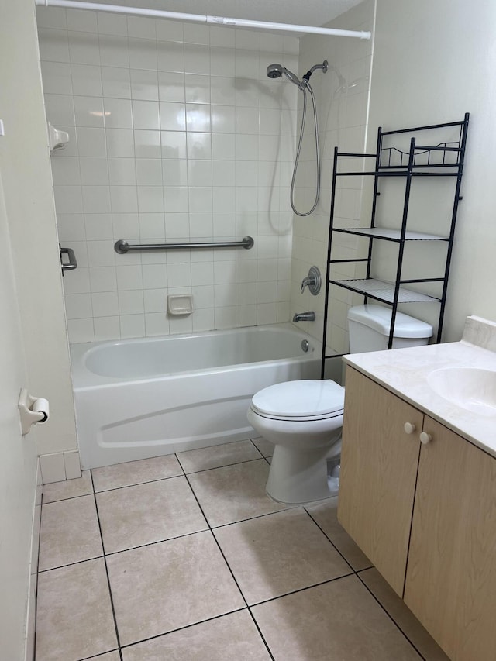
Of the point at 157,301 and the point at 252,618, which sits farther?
the point at 157,301

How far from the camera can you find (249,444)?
2.56 metres

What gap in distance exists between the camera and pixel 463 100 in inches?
68.8

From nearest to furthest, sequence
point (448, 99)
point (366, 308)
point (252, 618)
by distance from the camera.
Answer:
point (252, 618) < point (448, 99) < point (366, 308)

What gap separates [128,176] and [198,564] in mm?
2014

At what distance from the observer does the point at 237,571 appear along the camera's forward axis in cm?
172

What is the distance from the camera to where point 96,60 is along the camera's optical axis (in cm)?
251

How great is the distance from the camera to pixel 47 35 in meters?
2.41

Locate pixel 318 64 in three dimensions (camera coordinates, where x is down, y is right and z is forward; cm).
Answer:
(-142, 37, 259)

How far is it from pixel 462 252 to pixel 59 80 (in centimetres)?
212

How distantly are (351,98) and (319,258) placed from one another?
0.85 meters

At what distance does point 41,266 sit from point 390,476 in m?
1.54

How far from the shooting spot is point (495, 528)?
1.05 metres

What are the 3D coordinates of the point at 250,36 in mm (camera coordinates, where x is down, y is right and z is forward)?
(-1658, 15, 2740)

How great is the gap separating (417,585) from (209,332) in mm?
2041

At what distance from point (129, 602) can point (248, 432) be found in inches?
44.5

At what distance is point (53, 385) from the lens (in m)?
2.12

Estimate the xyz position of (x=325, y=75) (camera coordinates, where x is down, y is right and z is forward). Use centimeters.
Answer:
(-136, 42, 259)

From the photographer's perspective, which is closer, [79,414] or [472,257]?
[472,257]

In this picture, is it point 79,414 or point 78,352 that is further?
point 78,352

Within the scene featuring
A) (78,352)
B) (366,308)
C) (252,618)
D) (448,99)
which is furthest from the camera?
(78,352)

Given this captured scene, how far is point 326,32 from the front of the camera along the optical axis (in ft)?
6.94

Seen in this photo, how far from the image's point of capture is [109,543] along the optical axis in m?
1.85
